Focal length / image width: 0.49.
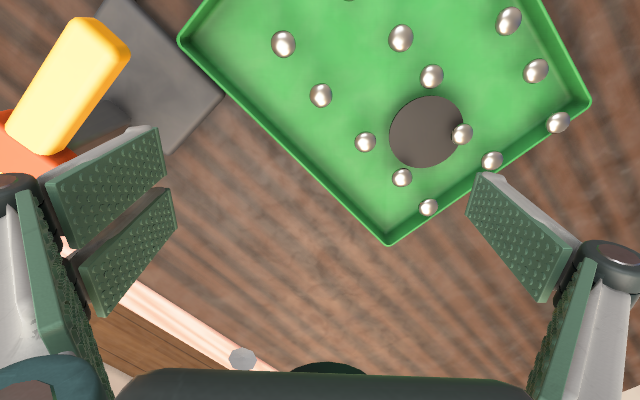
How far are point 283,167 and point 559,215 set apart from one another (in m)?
0.415

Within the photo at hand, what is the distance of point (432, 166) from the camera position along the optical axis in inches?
17.19

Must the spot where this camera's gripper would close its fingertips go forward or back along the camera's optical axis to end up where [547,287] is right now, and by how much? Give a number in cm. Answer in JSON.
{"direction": "back", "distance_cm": 5.7}

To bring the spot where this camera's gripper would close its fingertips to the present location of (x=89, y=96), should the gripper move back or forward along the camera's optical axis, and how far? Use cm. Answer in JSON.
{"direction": "forward", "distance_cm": 6.0}

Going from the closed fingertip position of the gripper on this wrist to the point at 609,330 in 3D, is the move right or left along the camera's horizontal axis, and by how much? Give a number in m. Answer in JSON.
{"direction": "right", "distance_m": 0.079}

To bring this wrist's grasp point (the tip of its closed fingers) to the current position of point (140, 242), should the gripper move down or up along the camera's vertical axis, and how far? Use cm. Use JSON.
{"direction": "down", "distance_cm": 2.7}

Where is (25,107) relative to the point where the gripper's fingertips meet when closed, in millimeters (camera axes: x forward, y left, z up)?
(60, 217, 61)

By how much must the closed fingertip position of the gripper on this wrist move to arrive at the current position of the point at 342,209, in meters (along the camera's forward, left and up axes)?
(0.296, -0.033, -0.021)

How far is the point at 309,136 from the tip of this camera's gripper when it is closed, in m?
0.252

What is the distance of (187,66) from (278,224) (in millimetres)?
240

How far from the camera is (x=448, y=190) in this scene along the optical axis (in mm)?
448

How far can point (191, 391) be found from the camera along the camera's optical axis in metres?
0.022

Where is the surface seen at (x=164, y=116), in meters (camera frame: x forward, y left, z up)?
(0.389, 0.189, 0.101)

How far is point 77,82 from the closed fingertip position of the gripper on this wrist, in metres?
0.195

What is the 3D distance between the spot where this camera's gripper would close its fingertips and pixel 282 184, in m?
0.282

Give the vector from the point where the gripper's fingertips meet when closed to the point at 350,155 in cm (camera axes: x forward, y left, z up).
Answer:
(25.3, -4.1, 5.3)

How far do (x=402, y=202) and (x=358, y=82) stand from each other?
179 mm

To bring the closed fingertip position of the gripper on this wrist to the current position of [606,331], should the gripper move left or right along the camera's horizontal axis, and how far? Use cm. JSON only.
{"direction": "right", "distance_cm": 7.8}

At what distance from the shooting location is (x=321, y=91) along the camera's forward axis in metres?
0.347

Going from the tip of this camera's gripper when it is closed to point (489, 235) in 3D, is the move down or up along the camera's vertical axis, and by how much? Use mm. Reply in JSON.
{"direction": "down", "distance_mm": 24}
